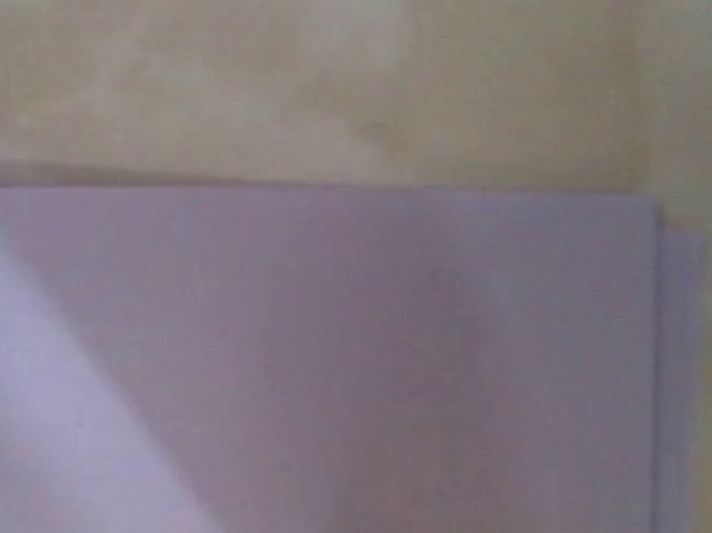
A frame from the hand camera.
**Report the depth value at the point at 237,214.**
0.088 m

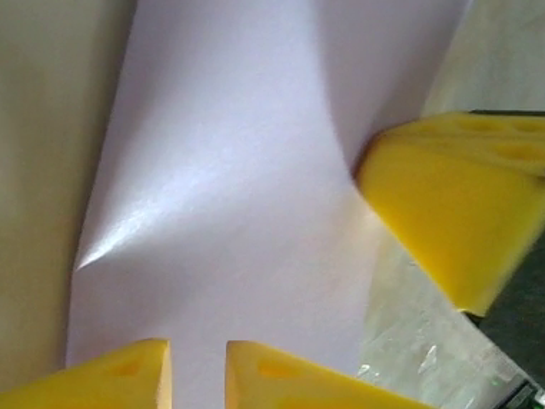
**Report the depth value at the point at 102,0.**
0.071 m

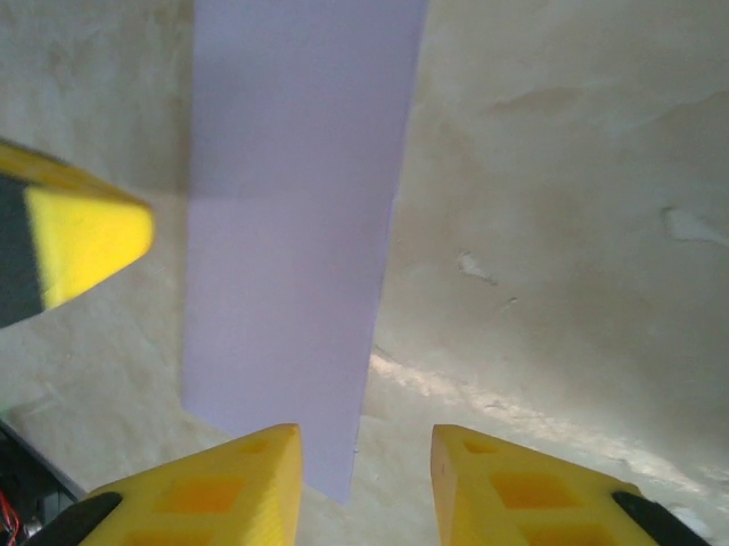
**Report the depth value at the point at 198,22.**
0.178 m

